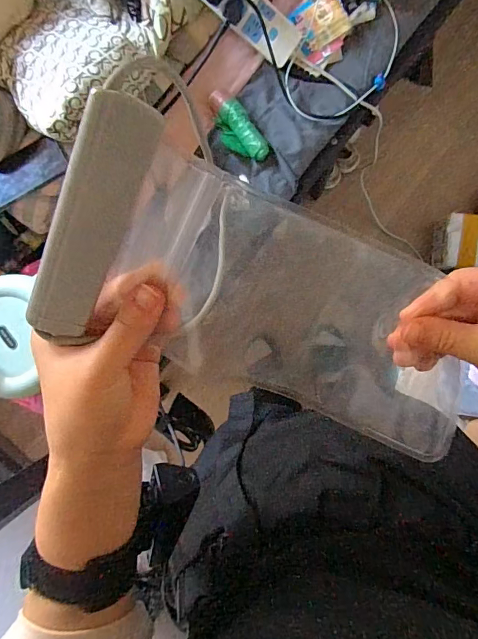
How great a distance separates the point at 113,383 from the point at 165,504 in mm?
119

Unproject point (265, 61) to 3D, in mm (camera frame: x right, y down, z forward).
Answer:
(50, -473, 739)

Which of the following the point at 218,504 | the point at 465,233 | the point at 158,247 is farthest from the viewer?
the point at 465,233

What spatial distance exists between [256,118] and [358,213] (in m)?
0.506

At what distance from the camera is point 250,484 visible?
1.122 feet

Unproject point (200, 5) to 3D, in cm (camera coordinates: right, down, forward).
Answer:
(-6.5, -53.6, 69.0)

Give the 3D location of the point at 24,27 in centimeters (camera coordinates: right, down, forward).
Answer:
(-31.6, -43.3, 61.5)

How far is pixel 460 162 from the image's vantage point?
1.122 m

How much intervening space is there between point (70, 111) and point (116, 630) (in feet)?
1.998

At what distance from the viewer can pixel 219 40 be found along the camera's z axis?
0.721 metres

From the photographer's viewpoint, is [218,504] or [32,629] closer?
[32,629]

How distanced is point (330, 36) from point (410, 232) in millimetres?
595

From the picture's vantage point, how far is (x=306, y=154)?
73.5cm

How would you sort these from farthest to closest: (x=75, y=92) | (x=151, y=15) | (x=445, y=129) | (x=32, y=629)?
(x=445, y=129) > (x=151, y=15) > (x=75, y=92) > (x=32, y=629)

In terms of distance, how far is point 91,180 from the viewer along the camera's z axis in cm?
17.9

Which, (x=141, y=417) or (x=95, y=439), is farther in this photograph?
(x=141, y=417)

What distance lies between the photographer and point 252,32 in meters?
0.701

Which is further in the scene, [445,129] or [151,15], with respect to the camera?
[445,129]

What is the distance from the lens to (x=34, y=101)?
60.4cm

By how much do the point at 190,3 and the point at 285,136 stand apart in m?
0.264

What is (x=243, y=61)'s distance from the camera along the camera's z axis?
0.745m

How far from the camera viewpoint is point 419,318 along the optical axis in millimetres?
237

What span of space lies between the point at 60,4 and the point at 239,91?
309 millimetres
